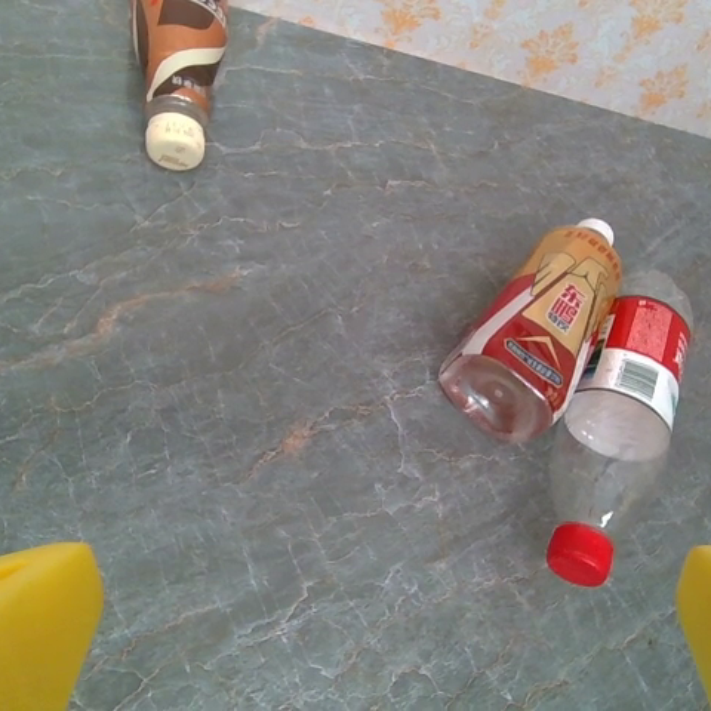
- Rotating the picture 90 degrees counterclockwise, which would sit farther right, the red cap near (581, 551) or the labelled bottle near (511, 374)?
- the red cap
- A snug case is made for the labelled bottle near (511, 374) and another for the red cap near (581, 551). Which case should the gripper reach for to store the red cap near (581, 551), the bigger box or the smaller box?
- the smaller box
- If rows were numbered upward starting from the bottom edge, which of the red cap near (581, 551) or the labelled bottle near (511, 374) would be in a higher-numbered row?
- the labelled bottle
